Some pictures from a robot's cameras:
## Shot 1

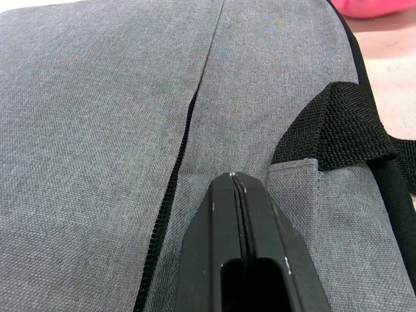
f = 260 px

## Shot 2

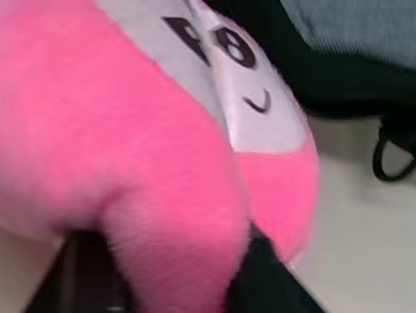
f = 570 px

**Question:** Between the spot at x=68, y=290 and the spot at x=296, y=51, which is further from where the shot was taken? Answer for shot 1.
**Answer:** the spot at x=296, y=51

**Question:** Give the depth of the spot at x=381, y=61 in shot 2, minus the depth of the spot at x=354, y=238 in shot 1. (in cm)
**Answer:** 5.1 cm

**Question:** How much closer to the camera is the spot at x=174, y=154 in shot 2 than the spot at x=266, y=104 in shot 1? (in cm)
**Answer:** 4.9 cm

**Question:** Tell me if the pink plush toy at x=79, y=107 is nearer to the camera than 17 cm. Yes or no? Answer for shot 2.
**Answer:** yes

